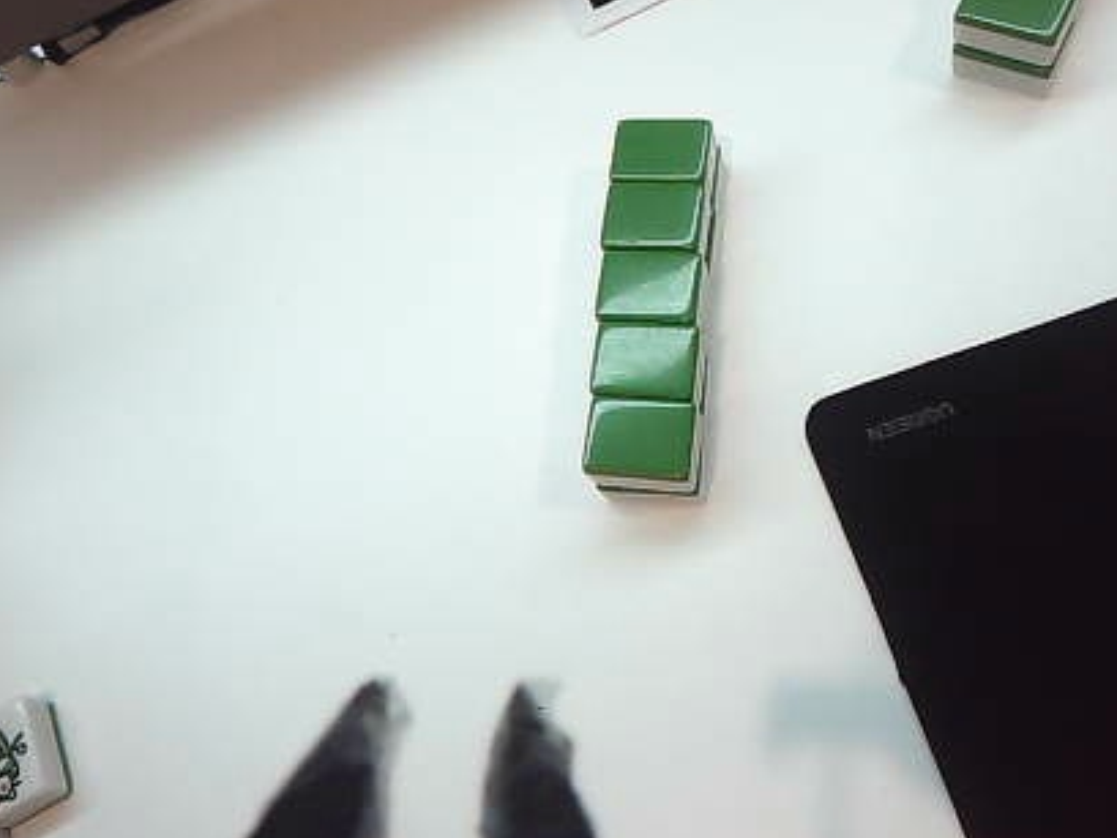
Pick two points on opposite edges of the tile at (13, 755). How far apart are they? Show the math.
Real size ~ 4.6 cm
Edges: (3, 707), (27, 816)
Size in pixels = sqrt((27 - 3)**2 + (816 - 707)**2) = 112 px
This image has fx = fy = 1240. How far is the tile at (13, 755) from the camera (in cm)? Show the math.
Distance = focal length * real size / size in pixels = 1240 * 4.6 / 112 = 50.9 cm
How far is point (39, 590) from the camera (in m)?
0.59
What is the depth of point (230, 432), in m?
0.60
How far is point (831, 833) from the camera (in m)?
0.46
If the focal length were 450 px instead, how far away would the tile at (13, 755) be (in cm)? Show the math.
Distance = focal length * real size / size in pixels = 450 * 4.6 / 112 = 18.5 cm
